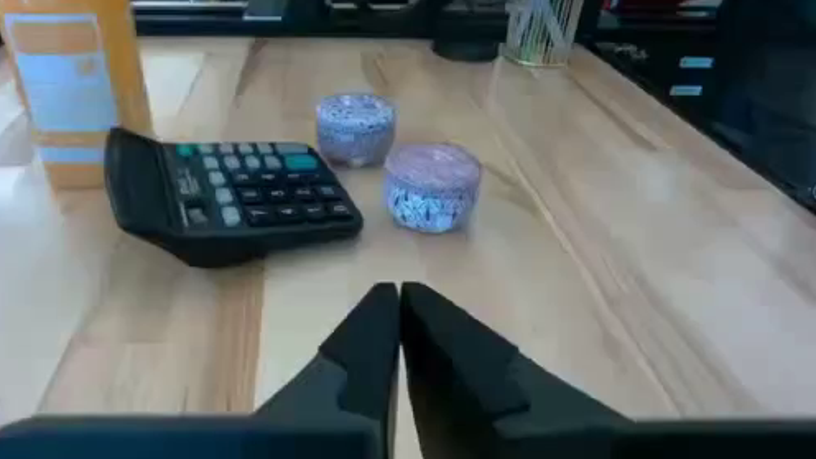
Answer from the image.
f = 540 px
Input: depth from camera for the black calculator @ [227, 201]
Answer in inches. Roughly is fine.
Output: 13 inches
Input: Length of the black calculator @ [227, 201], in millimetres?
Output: 148 millimetres
